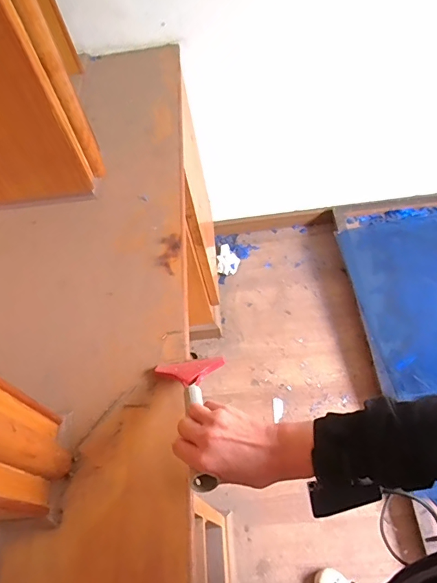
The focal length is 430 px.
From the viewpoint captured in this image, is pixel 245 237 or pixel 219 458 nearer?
pixel 219 458

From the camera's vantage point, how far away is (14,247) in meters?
0.763

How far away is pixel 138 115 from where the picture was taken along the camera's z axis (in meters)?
0.949

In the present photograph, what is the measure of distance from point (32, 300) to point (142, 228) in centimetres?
22.3

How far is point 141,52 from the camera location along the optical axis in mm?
1102

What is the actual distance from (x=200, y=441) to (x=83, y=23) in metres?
1.053

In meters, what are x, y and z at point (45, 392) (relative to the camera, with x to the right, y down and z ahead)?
(-0.246, 0.142, 0.605)

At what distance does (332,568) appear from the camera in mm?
1062

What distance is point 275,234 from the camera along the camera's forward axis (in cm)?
168.5

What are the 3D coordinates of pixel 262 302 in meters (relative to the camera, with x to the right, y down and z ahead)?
(0.155, 0.040, 1.523)

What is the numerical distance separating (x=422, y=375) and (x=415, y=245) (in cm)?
49.2

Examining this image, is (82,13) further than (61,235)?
Yes

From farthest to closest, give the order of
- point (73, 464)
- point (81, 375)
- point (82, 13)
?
point (82, 13) > point (81, 375) > point (73, 464)

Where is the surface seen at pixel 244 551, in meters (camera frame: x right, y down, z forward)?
(0.069, 0.675, 1.112)

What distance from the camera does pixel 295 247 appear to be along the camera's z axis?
5.370 feet

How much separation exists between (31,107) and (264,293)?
1027 mm

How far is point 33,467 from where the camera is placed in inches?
18.98

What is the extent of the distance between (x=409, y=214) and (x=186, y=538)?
4.703 feet

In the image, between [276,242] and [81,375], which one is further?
[276,242]

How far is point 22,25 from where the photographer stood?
0.604 meters

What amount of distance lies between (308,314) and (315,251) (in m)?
0.277

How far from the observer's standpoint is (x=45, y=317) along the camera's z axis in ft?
2.242

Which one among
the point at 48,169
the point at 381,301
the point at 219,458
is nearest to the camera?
the point at 219,458
